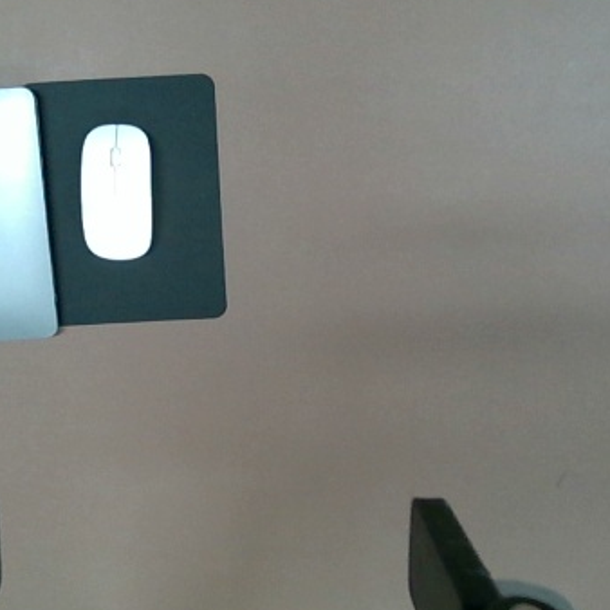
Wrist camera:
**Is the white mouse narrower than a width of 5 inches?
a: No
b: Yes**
b

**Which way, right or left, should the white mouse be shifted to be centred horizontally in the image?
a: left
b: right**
b

